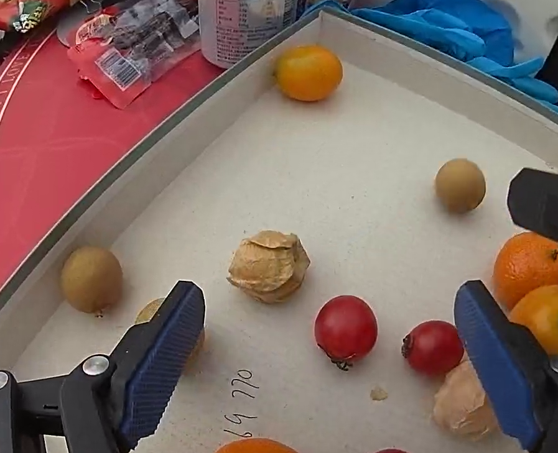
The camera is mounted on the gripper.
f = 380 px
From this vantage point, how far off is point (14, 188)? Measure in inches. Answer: 7.1 inches
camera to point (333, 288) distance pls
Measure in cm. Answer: 15.7 centimetres
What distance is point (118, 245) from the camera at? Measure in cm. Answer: 16.2 centimetres
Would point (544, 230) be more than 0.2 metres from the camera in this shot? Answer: No
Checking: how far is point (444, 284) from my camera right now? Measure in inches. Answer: 6.2 inches
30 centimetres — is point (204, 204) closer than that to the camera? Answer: Yes
